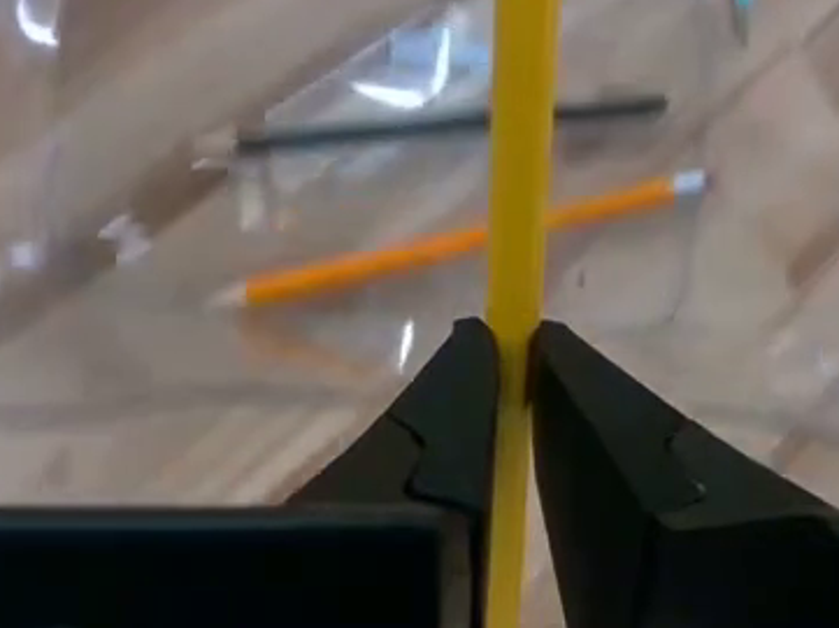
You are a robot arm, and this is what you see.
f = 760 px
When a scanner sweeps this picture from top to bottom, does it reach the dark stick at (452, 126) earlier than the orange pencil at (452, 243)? yes
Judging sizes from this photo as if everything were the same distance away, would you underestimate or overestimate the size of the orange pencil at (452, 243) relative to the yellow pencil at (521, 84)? underestimate
